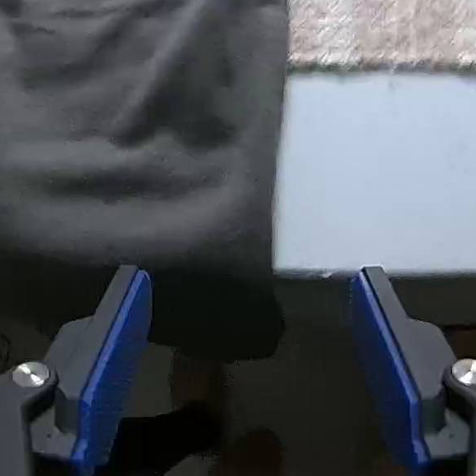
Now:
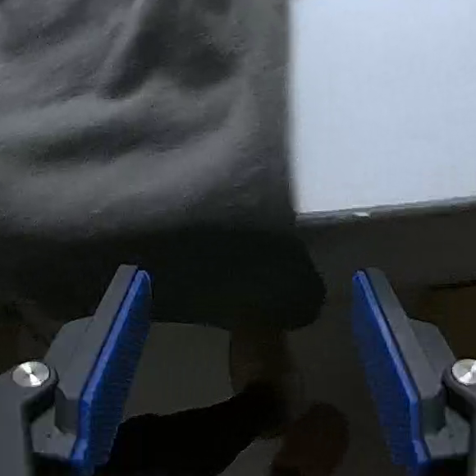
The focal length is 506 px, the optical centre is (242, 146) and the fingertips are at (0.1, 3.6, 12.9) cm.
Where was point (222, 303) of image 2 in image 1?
[201, 330]
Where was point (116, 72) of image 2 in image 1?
[127, 125]
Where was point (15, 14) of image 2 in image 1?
[33, 48]
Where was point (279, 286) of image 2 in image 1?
[250, 323]
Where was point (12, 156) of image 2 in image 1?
[24, 183]
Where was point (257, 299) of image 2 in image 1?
[228, 332]
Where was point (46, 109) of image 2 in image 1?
[59, 146]
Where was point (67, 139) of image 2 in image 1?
[78, 178]
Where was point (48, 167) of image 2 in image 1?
[58, 199]
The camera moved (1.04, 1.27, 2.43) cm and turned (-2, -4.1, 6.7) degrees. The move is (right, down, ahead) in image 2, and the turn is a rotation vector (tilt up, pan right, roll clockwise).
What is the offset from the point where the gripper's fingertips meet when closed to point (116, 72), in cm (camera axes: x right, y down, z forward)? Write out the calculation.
In image 1: (127, 125)
Lens distortion: small
Corrected for the turn = (127, 125) rotated by (2, 4.1, -6.7) degrees = (162, 119)
Disparity in y = 119 - 72 = 47 px
Pixels from centre = 119 - 146 = -27 px
Depth = (focal length · move down - pixels from centre · move ahead) / disparity = (506 · 1.27 - (-27) · 2.43) / 47 = (642.62 - (-65.61)) / 47 = 708.23 / 47 = 15.1 cm
Right of the camera ≈ -3.9 cm
Down from the camera ≈ -2.3 cm
Offset = (right, down, depth) - fingertips = (-3.9, -2.3, 15.1) - (0.1, 3.6, 12.9) = (-4.0, -5.9, 2.2) cm
Is that point where the fingertips would close? no
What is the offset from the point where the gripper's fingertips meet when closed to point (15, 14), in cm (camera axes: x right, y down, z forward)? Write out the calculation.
In image 1: (33, 48)
Lens distortion: too large to triangulate
Depth by eye ≈ 18.0 cm
Right of the camera ≈ -8.9 cm
Down from the camera ≈ -5.2 cm
Offset = (right, down, depth) - fingertips = (-8.9, -5.2, 18.0) - (0.1, 3.6, 12.9) = (-9.0, -8.8, 5.1) cm
Is that point where the fingertips would close? no
